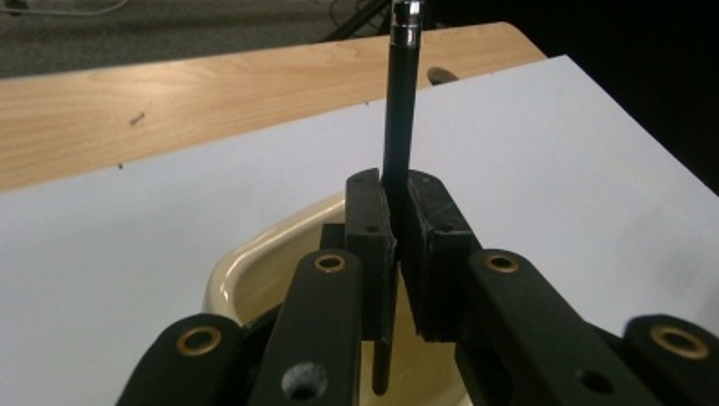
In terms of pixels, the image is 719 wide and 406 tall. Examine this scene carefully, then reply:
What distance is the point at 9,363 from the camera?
16.6cm

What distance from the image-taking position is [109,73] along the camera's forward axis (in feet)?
0.947

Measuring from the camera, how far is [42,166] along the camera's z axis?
234 millimetres

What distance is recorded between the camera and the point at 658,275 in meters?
0.372

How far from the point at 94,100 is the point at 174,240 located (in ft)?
0.451

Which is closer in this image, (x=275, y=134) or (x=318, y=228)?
(x=318, y=228)

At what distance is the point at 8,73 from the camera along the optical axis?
1.064 m

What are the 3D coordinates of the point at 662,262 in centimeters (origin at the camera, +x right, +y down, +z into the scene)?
(29.4, 5.8, 38.6)

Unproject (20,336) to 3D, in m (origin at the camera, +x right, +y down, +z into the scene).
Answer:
(-0.152, 0.060, 0.172)

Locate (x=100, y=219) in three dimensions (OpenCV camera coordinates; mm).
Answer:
(-141, 9, 209)

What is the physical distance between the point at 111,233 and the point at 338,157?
0.158 metres

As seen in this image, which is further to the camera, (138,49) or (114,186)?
(138,49)

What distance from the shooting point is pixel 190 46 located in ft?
4.503

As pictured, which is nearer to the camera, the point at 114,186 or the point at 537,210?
the point at 114,186

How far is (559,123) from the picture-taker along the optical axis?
0.459 m

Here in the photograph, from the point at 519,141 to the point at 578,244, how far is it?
0.388 ft

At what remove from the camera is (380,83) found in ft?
1.332

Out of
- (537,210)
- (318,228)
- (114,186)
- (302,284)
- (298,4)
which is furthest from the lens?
(298,4)

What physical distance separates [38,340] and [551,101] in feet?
1.713

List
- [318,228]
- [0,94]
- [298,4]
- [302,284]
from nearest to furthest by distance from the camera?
[302,284] < [318,228] < [0,94] < [298,4]

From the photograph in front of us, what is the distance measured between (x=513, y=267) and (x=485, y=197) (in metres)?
0.278

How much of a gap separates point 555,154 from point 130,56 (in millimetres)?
1336

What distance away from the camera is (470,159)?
36.1 centimetres
